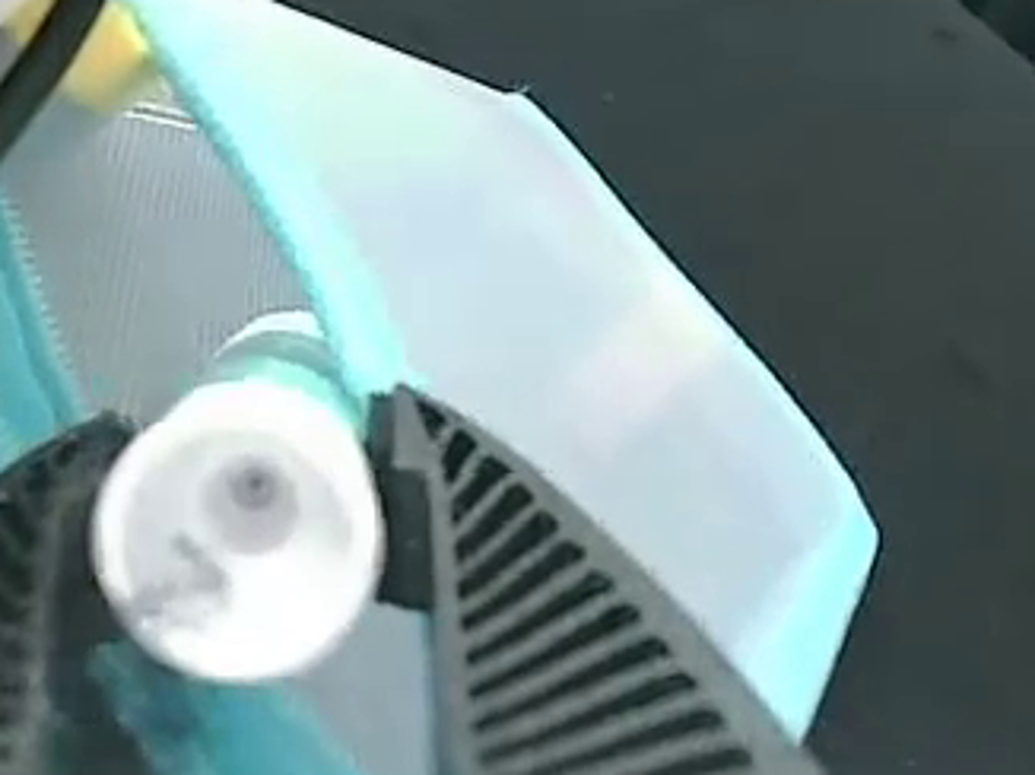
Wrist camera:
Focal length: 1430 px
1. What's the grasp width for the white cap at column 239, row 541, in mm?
22 mm.
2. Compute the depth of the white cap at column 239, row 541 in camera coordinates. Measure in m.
0.115 m.
